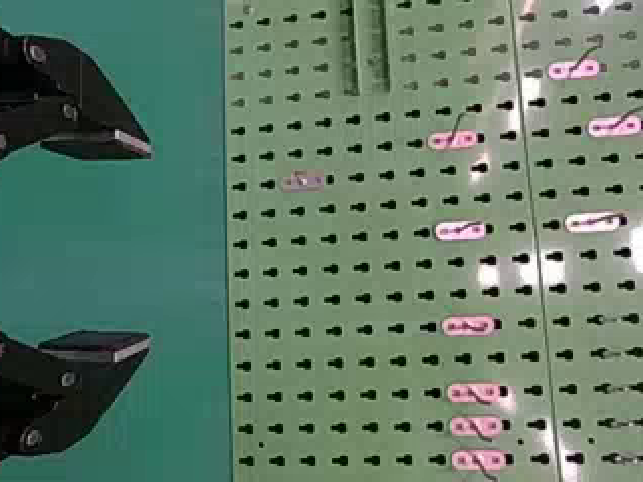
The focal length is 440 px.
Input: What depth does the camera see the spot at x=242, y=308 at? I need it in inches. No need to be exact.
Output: Approx. 28 inches
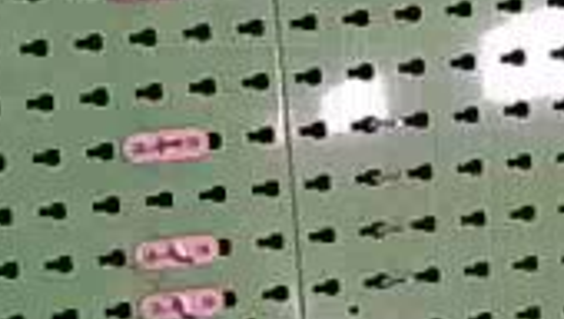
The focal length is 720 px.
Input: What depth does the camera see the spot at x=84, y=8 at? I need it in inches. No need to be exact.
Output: Approx. 25 inches
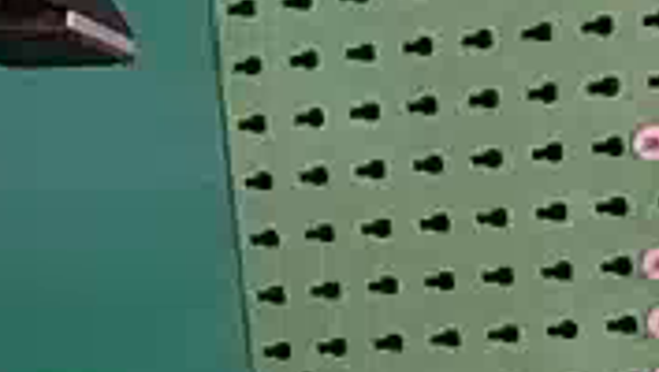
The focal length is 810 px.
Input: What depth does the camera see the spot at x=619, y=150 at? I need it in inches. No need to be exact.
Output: Approx. 25 inches
